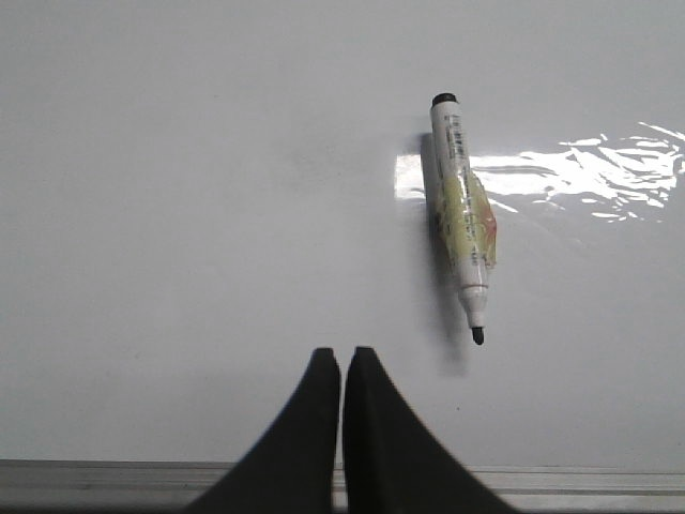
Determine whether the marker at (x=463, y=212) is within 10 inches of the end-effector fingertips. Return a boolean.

true

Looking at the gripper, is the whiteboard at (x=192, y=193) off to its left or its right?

left

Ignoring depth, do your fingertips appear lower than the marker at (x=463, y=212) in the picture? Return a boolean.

true

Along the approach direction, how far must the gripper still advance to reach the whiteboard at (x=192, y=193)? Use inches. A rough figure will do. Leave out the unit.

7

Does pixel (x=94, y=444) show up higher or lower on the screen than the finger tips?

lower

